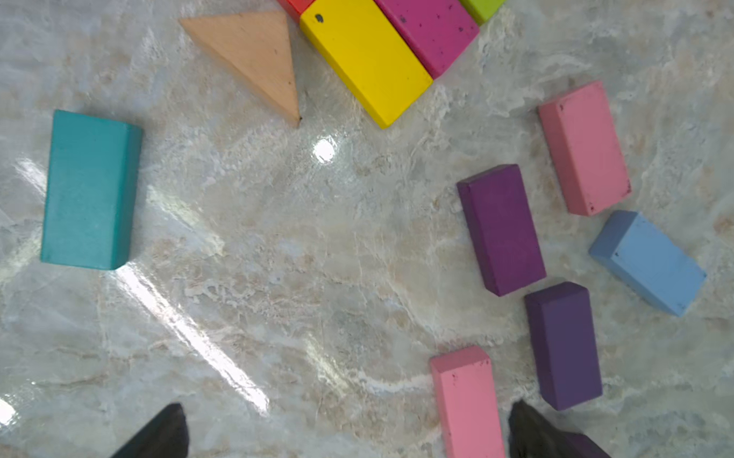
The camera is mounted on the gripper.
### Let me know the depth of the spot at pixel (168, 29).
About 0.158 m

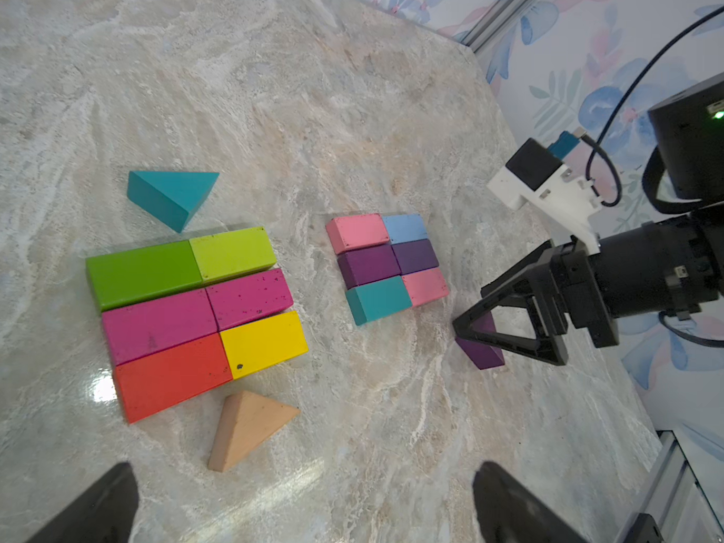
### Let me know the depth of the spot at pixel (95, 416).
About 0.170 m

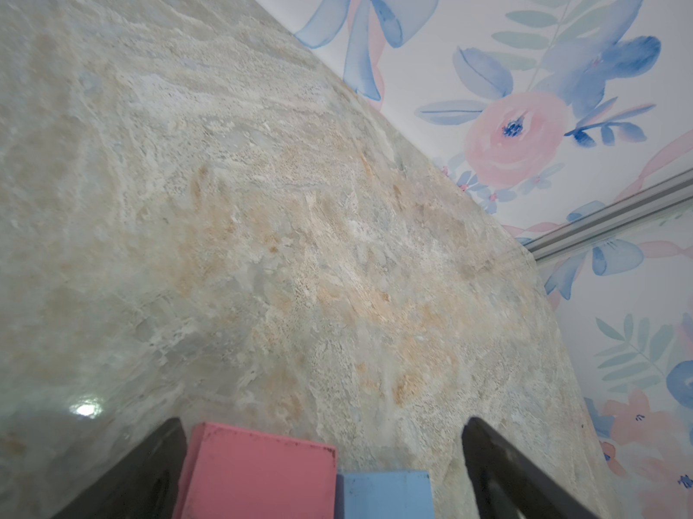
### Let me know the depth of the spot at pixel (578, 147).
About 0.432 m

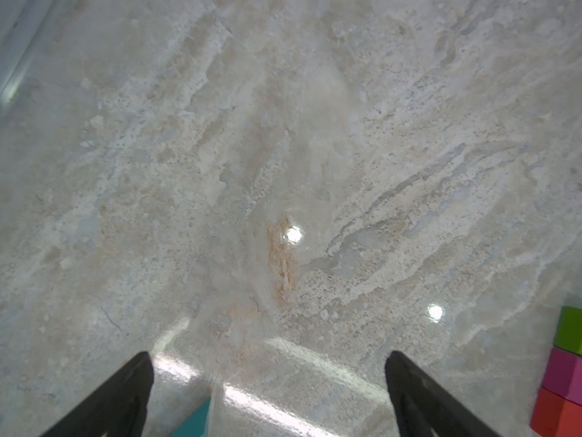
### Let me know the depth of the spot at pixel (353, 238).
About 0.179 m

